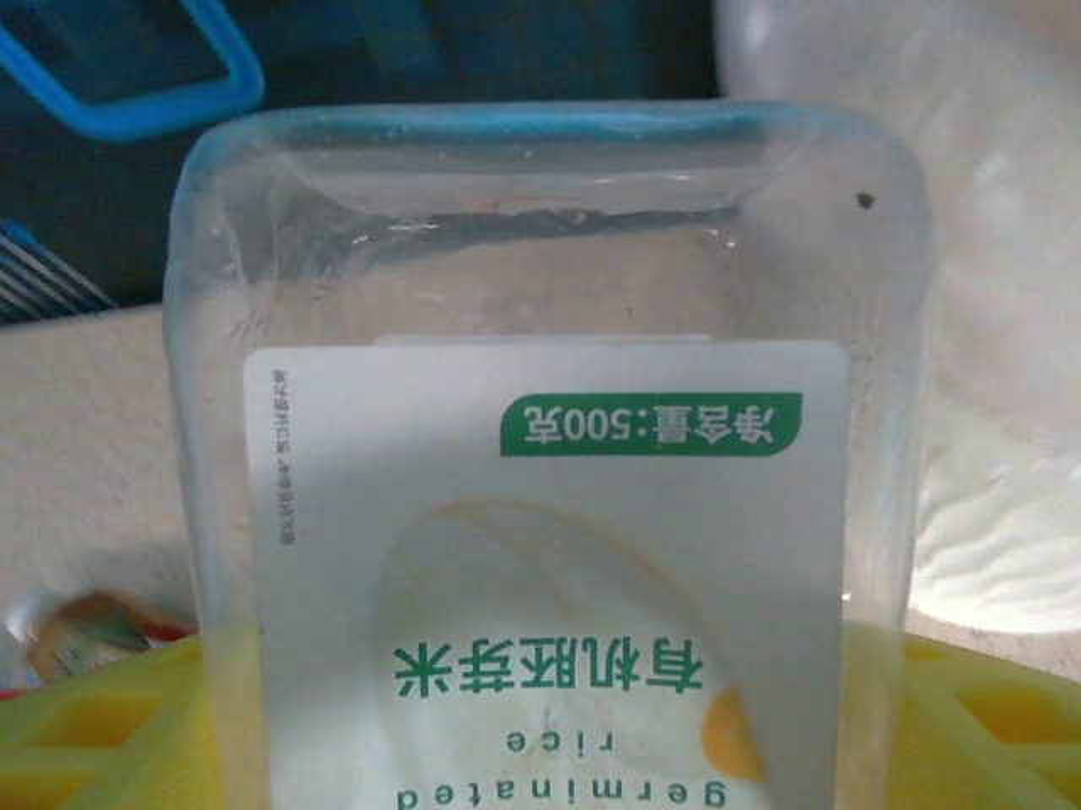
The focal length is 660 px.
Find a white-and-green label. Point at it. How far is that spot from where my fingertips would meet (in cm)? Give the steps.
Where the fingertips would meet: at (552, 657), depth ≈ 9.3 cm
White-and-green label: at (549, 561), depth ≈ 6.7 cm
Ahead = object depth - fingertip depth = 6.7 - 9.3 = -2.6 cm
Right of the fingertips ≈ -0.1 cm
Down from the fingertips ≈ -1.9 cm
Total distance = √(ahead² + right² + down²) = √((-2.6)² + (-0.1)² + (-1.9)²) = 3.2 cm
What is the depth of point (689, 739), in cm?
6.6
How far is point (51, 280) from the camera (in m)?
0.51
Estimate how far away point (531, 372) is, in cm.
6.6
